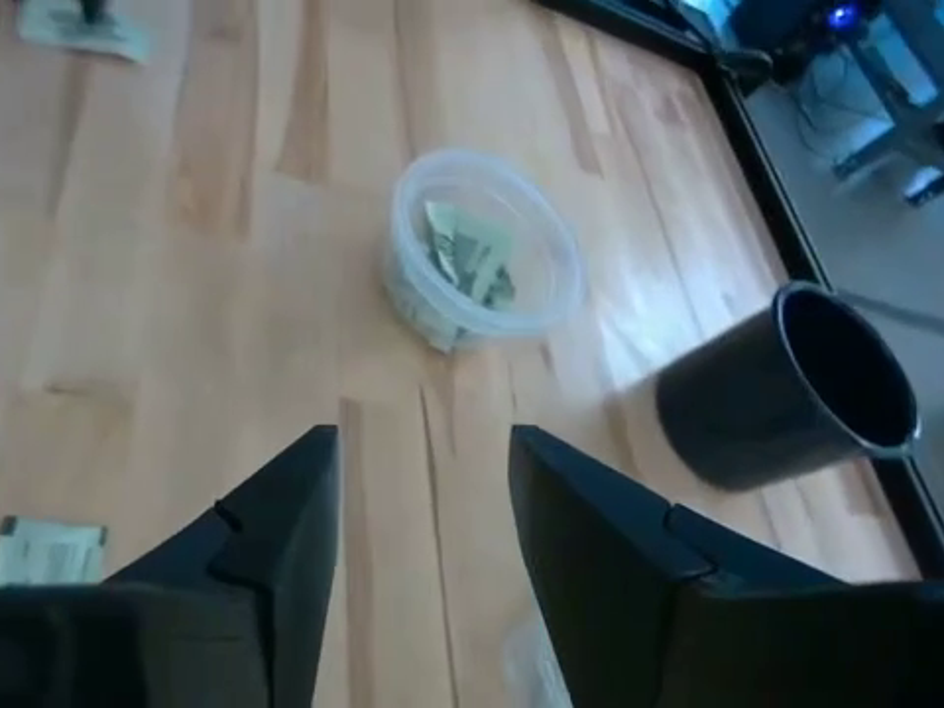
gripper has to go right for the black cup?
yes
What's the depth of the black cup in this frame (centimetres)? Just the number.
30.8
